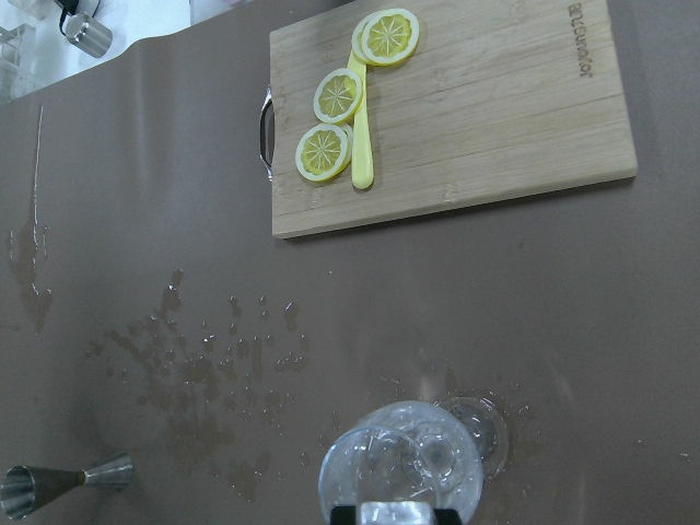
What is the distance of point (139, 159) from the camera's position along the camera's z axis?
2.111 feet

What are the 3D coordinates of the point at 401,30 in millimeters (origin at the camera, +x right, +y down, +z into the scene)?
(48, -220, 482)

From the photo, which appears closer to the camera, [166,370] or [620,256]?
[620,256]

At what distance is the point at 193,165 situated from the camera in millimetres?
601

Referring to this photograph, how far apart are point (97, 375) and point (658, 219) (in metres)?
0.604

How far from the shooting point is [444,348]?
434mm

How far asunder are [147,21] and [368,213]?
2.095 ft

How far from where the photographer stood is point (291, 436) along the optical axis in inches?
18.94

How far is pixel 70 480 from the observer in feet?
1.648

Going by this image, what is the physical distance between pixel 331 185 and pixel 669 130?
28.6 centimetres

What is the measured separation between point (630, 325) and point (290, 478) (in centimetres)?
32.3

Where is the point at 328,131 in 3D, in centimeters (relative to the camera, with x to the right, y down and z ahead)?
(-2.2, -12.7, 49.7)

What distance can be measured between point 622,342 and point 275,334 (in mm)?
310

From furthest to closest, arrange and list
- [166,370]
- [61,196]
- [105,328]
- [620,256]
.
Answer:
[61,196]
[105,328]
[166,370]
[620,256]

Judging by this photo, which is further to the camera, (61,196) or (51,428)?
(61,196)

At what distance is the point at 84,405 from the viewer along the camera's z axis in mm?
605

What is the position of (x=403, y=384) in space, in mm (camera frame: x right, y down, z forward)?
(45, 108, 444)

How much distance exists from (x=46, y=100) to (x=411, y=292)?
2.136ft

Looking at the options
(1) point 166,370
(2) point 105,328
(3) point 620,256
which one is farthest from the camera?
(2) point 105,328

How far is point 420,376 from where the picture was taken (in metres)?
0.439

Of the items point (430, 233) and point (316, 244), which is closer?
point (430, 233)

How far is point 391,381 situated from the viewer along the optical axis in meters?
0.450

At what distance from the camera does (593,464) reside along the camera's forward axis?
0.372m
